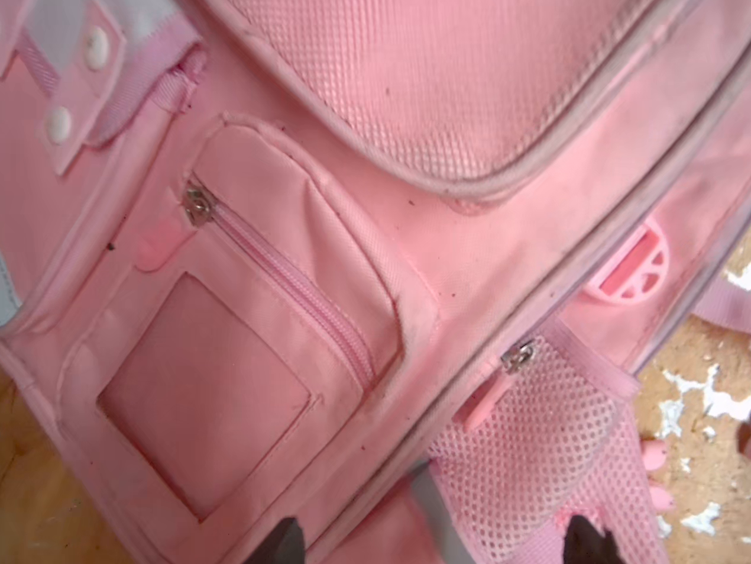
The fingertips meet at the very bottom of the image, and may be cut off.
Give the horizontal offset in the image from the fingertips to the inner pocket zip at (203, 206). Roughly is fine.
Looks like 3 inches to the left.
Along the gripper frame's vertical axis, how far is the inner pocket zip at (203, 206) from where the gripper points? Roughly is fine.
Shift 2 inches up.
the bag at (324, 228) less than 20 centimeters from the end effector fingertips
Yes.
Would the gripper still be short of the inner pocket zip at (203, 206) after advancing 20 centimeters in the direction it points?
No.
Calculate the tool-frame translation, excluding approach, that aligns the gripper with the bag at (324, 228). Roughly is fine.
The gripper should go 1 inch to the left and 2 inches up.
